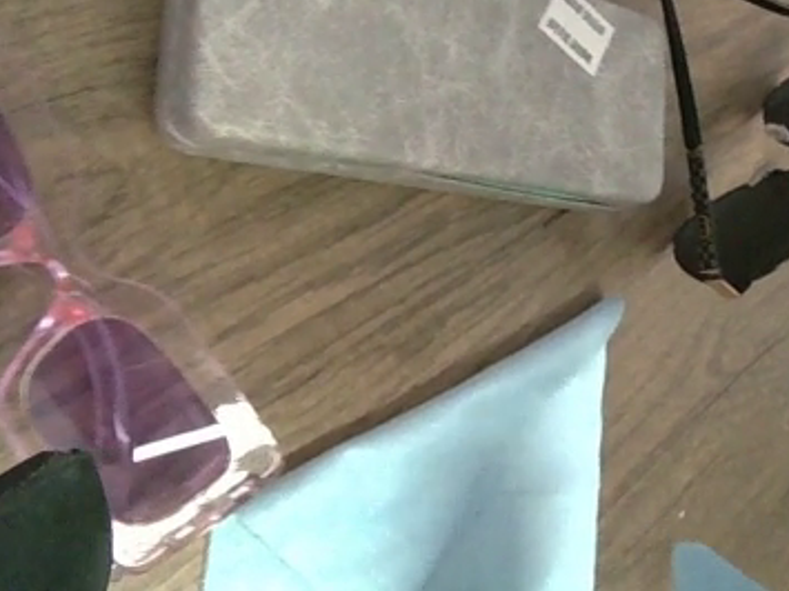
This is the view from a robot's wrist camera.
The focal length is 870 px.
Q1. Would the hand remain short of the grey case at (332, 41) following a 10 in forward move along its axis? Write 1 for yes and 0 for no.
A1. 0

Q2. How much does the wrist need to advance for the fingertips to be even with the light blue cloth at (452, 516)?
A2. About 5.2 in, forward only.

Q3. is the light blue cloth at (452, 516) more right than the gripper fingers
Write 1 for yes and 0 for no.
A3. 0

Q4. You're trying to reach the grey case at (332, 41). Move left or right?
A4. Going by the photo, left.

